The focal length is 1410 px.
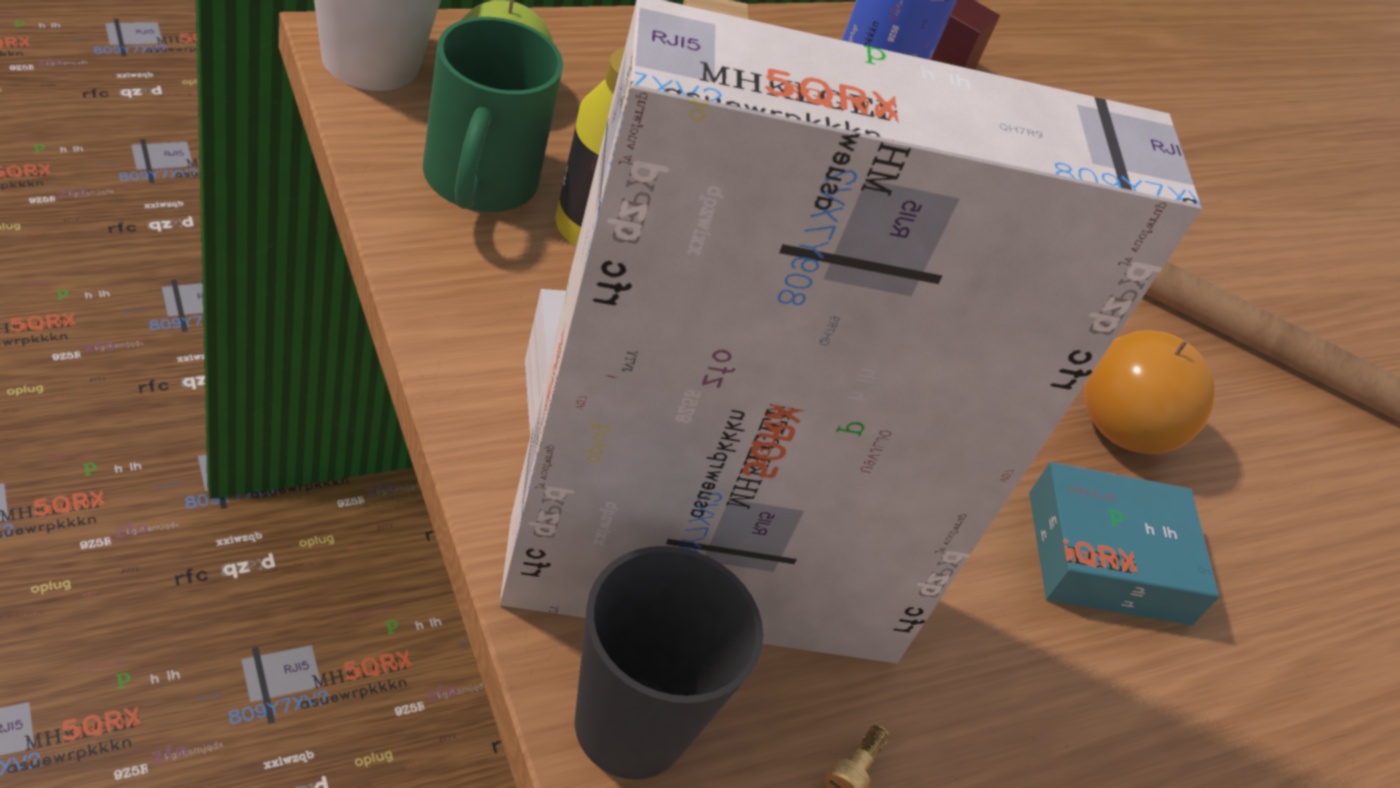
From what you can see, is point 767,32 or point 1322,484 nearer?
point 767,32

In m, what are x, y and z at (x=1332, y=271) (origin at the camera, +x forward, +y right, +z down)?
(0.998, 0.449, -0.087)

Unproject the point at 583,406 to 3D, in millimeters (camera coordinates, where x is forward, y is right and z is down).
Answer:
(548, -45, 5)

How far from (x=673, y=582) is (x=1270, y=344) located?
0.495m

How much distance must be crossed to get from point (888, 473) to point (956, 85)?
168 mm

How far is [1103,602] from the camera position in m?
0.735

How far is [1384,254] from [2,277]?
5.315ft

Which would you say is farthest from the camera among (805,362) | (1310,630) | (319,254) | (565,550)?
(319,254)

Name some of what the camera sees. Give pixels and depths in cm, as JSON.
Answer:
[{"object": "box", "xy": [827, 318], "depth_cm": 51.1}, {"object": "mug", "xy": [490, 113], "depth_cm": 77.0}]

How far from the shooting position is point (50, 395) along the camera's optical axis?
172.9cm

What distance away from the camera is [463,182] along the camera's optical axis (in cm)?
76.3

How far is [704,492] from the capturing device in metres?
0.588

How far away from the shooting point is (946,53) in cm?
100.9

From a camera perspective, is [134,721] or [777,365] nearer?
[777,365]

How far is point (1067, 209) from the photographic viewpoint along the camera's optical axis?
47.1cm

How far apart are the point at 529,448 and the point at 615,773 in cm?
14.8

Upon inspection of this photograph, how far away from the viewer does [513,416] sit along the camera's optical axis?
73.0cm

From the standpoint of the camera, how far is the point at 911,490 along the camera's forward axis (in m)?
0.585
